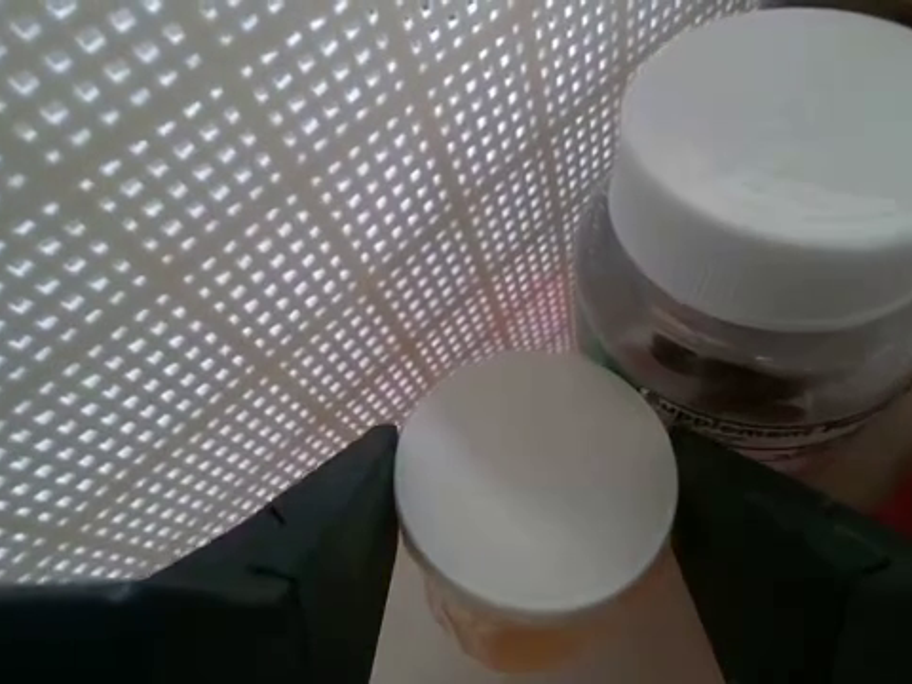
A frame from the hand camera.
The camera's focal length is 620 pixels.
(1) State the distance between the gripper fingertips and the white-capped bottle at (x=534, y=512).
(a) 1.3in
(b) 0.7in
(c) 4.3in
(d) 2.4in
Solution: (b)
